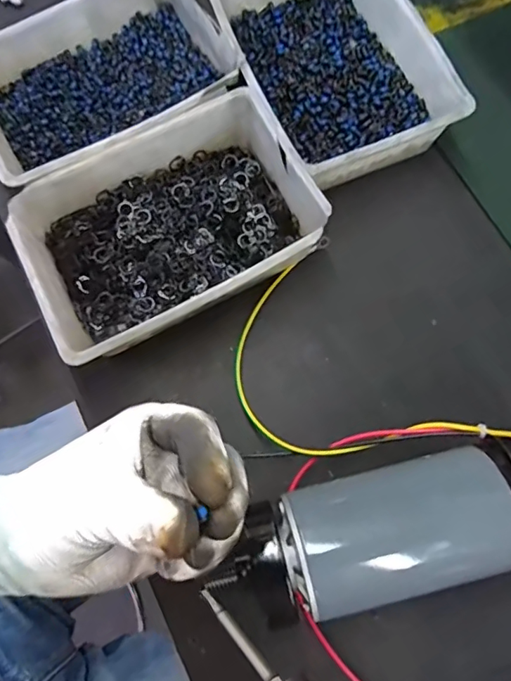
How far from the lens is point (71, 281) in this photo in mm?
380

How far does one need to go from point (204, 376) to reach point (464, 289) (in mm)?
209

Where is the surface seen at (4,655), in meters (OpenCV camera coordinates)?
(-0.210, 0.263, 0.413)

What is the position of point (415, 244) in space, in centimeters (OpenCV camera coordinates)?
(12.7, -7.6, 40.8)

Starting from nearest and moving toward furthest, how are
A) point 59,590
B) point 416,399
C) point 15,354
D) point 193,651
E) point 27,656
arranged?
point 59,590 → point 193,651 → point 416,399 → point 27,656 → point 15,354

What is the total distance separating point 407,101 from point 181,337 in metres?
0.266

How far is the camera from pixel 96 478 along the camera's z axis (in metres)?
0.227

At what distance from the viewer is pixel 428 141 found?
1.342ft

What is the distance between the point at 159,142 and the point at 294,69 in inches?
5.84

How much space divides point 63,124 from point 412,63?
29.0cm

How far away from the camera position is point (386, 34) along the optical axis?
43.9 centimetres

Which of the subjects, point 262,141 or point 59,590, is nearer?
point 59,590

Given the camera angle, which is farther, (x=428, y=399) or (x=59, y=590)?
(x=428, y=399)

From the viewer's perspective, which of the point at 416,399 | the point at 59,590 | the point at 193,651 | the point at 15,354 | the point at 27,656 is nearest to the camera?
the point at 59,590

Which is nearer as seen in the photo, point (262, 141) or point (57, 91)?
point (262, 141)

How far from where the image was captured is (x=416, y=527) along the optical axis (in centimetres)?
28.4

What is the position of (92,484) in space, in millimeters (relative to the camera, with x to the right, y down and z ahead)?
(-73, 65, 225)

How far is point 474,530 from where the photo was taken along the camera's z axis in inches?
10.94

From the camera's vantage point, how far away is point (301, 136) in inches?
16.72

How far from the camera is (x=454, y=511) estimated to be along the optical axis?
0.925ft

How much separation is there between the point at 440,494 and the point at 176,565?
156 mm

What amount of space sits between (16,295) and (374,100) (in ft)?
3.748

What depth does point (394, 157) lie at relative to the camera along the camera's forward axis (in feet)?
1.357
